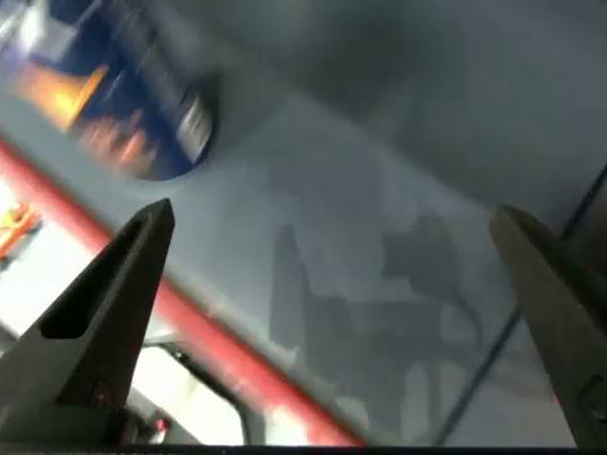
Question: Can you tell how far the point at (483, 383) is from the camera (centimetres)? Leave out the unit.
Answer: 21.5

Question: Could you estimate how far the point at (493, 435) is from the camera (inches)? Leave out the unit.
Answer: 8.1

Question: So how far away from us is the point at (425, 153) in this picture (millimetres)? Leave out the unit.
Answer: 254

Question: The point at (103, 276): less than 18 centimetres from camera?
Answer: yes

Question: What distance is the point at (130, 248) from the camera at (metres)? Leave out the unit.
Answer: 0.101

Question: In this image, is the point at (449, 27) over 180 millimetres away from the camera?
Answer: yes

